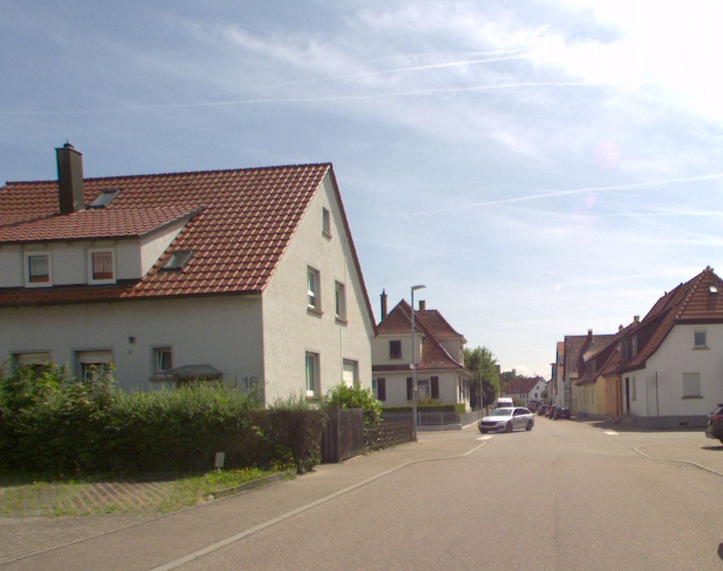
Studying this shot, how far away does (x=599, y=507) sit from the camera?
757cm

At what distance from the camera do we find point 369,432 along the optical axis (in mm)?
17481

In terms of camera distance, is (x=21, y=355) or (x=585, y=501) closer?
(x=585, y=501)

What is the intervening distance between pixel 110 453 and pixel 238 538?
7.65m

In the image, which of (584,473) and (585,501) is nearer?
(585,501)

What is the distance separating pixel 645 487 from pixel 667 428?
23.4m

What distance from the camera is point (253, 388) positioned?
13766 millimetres

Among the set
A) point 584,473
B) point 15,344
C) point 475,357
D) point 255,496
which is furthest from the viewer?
point 475,357

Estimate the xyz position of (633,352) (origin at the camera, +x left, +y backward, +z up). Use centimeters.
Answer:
(-1841, -3621, -408)

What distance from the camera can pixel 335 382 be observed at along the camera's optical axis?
20.5m

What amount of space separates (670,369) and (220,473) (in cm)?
2690

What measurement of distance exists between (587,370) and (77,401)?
184ft

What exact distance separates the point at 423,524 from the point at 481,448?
12.9 meters

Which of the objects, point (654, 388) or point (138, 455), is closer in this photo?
point (138, 455)

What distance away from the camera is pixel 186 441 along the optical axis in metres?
13.3

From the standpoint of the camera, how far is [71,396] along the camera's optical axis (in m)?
14.0

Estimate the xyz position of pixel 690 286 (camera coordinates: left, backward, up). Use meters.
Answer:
(-20.56, -33.19, 0.41)

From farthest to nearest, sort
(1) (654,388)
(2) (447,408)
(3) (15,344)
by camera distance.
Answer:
(2) (447,408) > (1) (654,388) > (3) (15,344)

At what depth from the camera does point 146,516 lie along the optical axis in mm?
8643

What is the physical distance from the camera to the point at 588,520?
664 centimetres

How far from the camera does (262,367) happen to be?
52.4 feet

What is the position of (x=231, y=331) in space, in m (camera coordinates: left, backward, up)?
(3.17, -16.35, -1.27)

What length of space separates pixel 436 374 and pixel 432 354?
5.62 feet
